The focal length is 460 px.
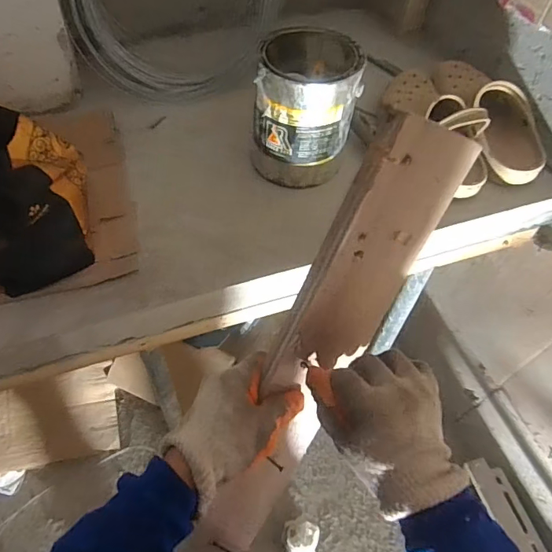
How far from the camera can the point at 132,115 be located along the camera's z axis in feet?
2.879

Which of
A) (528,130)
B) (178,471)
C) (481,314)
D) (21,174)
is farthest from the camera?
(481,314)

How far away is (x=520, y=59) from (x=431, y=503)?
2.860 ft

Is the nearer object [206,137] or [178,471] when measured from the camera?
[178,471]

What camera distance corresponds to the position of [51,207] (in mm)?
587

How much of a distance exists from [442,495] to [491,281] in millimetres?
853

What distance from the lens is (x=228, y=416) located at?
383 millimetres

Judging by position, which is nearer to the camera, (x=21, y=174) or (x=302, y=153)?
(x=21, y=174)

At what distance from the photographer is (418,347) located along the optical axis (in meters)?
1.370

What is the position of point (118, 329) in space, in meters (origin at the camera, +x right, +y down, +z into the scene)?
(-0.238, 0.079, 0.671)

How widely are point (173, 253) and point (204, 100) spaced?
15.58 inches

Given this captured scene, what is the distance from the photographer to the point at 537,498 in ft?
3.875

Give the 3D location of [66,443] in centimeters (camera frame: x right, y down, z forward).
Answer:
(-60.4, 47.7, 127.9)

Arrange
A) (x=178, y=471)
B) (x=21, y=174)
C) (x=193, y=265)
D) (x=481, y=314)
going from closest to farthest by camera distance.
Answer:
(x=178, y=471)
(x=21, y=174)
(x=193, y=265)
(x=481, y=314)

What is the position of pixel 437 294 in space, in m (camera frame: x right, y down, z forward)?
(0.425, 0.049, 1.303)

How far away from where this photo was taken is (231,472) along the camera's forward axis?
1.244 ft

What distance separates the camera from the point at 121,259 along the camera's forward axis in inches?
27.41

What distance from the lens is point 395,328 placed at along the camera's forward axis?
125.9 cm

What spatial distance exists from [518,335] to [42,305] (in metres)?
0.983

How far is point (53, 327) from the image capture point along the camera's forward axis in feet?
2.049

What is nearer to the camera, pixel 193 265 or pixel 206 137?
pixel 193 265

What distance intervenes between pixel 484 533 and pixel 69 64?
924 mm

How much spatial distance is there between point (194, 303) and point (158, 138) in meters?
0.360
